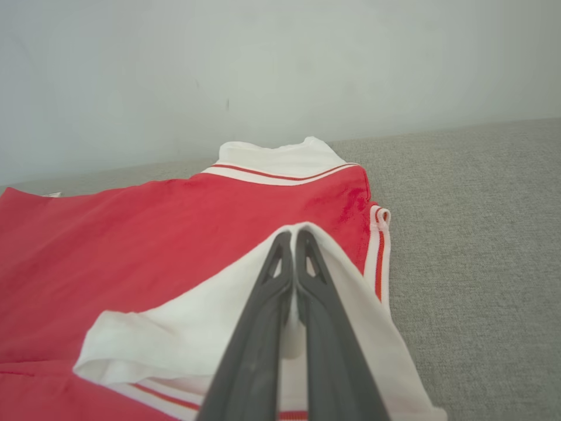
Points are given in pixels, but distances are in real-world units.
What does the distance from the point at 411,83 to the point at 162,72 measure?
344mm

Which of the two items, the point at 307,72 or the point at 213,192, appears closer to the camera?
the point at 213,192

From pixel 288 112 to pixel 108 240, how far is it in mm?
297

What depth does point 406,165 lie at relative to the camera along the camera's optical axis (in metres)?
0.250

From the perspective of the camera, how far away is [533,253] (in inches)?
6.20

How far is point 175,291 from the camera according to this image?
0.192m

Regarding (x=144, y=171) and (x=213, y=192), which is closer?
(x=213, y=192)

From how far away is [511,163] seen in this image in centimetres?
22.1

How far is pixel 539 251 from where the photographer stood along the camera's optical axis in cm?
15.7

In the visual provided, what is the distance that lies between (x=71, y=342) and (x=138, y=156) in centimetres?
40.7

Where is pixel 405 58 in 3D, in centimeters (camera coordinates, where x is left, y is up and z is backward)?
(-15.9, 19.3, -36.0)

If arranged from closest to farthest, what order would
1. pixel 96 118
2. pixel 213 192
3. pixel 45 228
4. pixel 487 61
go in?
pixel 213 192
pixel 45 228
pixel 487 61
pixel 96 118

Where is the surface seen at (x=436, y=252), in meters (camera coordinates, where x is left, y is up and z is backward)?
(-0.101, -0.027, -0.174)

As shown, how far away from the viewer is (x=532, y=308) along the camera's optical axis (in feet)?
0.443

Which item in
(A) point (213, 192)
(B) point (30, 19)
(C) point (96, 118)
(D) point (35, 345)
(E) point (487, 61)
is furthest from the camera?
(C) point (96, 118)

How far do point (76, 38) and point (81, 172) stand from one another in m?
0.248

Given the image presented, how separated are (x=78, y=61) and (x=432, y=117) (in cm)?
51.0

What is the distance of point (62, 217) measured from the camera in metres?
0.292

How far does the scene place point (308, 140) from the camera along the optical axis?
31.2cm

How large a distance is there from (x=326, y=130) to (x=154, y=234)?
0.994 ft

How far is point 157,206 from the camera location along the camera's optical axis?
0.264 meters

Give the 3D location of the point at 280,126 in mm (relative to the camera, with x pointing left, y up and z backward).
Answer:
(-2, 129, -449)

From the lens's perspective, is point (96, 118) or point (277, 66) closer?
point (277, 66)
